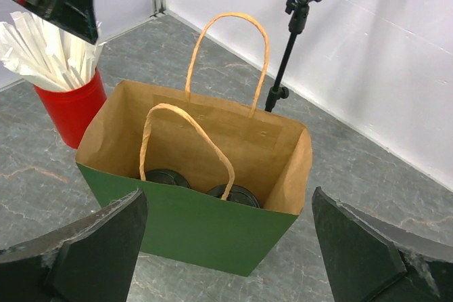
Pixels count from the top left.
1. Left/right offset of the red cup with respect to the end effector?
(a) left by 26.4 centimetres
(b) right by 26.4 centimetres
a
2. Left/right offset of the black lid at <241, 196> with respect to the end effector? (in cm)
Right by 1.3 centimetres
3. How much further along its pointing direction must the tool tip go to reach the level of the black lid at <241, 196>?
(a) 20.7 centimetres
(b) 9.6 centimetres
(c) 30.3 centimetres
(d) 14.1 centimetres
d
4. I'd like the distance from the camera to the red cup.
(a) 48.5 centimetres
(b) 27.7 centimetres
a
